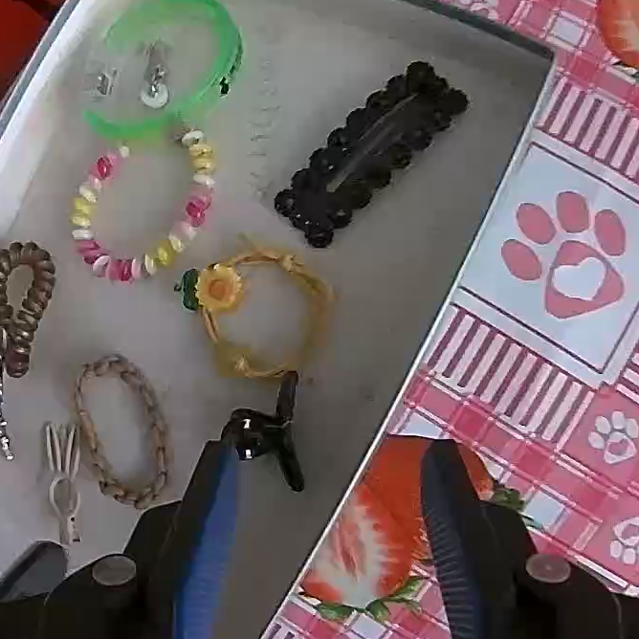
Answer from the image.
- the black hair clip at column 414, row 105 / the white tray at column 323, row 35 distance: 53 millimeters.
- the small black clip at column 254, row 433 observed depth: 212 millimeters.
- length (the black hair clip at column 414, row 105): 80 millimeters.
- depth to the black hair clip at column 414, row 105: 208 millimeters.
